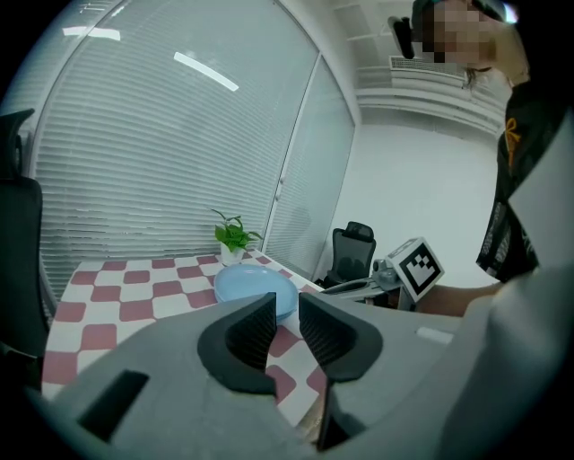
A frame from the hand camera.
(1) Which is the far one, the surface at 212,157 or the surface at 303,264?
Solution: the surface at 303,264
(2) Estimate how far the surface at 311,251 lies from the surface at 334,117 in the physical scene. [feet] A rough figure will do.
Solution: about 5 ft
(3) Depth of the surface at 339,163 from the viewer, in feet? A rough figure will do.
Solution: about 5 ft
